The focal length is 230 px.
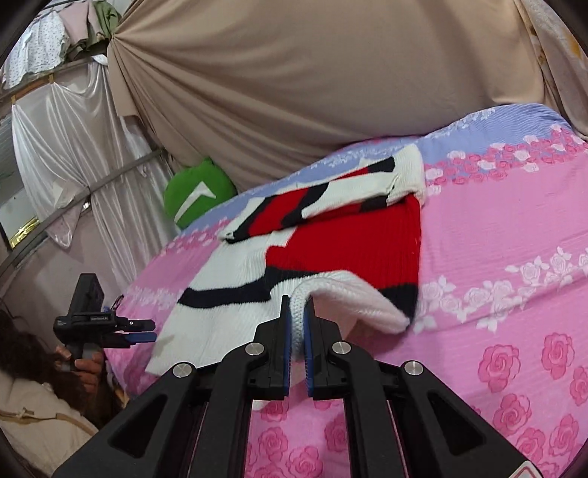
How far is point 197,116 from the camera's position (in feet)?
2.566

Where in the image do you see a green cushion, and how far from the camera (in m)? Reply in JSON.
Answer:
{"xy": [197, 191], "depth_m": 0.969}

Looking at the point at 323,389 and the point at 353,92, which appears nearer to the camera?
the point at 323,389

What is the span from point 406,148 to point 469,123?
0.226 metres

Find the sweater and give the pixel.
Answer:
(344, 237)

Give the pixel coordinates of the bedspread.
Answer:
(521, 293)

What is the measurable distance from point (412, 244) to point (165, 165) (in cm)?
119.3

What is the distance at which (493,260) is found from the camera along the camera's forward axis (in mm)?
167

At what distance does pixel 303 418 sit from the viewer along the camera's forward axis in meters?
0.155

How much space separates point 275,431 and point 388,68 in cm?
72.1

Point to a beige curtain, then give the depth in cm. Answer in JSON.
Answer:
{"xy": [314, 68], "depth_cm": 50.3}

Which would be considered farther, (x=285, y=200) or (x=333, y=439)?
(x=285, y=200)

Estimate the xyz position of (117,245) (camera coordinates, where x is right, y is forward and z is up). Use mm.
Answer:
(-774, 804, -23)

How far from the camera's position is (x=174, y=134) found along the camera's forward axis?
898mm

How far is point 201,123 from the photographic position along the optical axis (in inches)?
31.70

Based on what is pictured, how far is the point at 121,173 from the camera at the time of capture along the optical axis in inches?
32.54

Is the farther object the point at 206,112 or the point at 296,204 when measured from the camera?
the point at 206,112

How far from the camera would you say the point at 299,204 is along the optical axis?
450 mm

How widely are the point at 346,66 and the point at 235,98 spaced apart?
0.379 m

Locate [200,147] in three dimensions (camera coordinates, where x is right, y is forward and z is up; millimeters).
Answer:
(-412, 913, 403)

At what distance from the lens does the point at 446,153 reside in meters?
0.365
